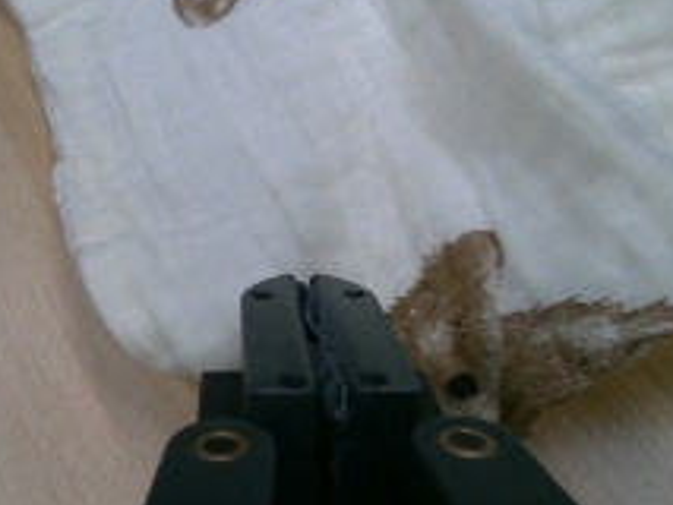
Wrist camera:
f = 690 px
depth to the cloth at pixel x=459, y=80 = 0.146 m.
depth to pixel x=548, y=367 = 0.104 m.
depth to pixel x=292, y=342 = 0.085 m.
